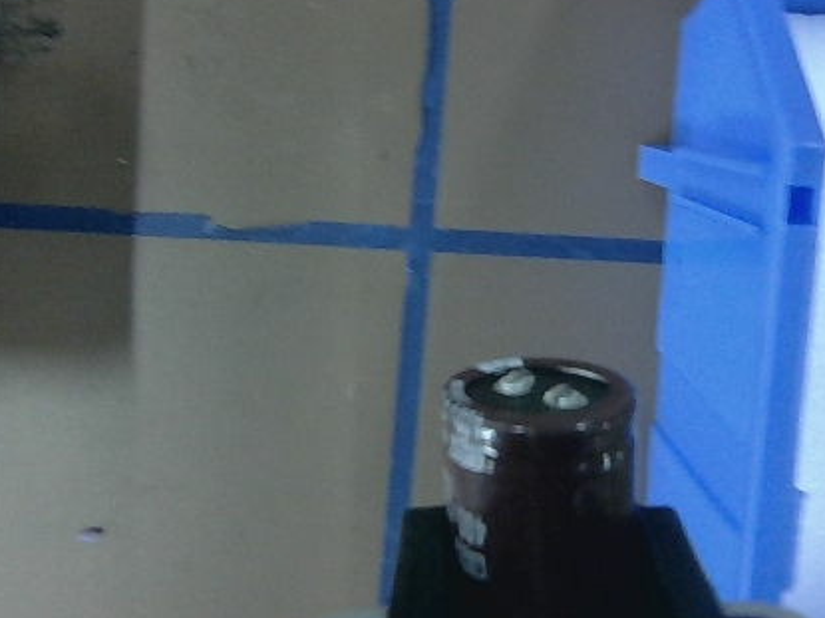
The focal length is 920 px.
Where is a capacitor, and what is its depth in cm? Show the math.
Location: (537, 428)
Edge pixels: (454, 530), (629, 529)
Apparent size = √((629 - 454)² + (530 - 529)²) = 175 px
Physical size ≈ 2.6 cm
Distance from the camera = focal length · physical size / apparent size = 920 · 2.6 / 175 = 13.7 cm
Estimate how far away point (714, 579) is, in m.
0.287
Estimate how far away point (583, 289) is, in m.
0.378
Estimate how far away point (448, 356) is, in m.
0.377
